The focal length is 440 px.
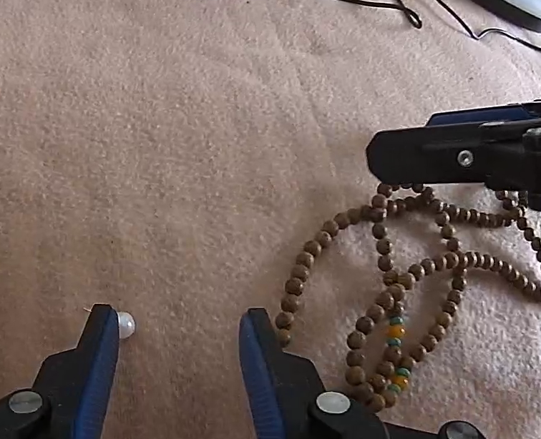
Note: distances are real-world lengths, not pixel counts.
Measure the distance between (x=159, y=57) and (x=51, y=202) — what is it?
96mm

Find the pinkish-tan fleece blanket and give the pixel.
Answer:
(144, 129)

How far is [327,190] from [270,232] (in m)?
0.034

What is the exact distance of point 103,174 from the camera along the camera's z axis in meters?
0.162

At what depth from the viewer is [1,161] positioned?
0.153 metres

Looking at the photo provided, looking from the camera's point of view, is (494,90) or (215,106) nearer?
(215,106)

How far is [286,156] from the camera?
19.0cm

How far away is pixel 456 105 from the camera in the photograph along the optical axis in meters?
0.248

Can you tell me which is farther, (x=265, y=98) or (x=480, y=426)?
(x=265, y=98)

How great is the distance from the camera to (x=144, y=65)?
19.8 centimetres

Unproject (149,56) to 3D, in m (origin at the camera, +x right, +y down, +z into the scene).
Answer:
(-0.057, -0.081, 0.202)

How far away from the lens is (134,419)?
12.2 cm

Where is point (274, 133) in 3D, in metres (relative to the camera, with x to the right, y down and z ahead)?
(0.002, -0.038, 0.195)

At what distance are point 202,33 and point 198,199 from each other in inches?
4.21

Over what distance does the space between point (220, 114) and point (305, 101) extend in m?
0.045

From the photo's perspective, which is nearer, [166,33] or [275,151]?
[275,151]

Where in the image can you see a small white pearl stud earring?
[128,324]

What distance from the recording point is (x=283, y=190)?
0.180 m

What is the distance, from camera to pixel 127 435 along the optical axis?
4.67 inches
